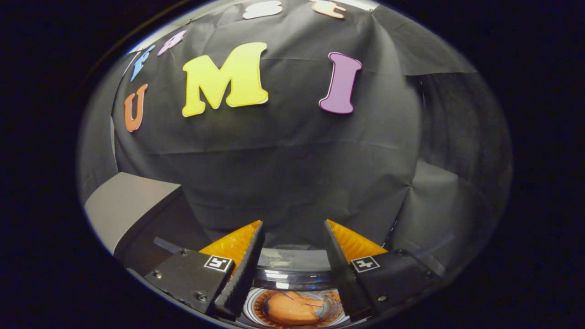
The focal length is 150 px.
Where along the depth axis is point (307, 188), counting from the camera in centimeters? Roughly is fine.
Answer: 65 cm
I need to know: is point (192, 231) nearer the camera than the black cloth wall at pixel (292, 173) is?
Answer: Yes
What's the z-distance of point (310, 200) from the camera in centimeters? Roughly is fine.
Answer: 69 cm
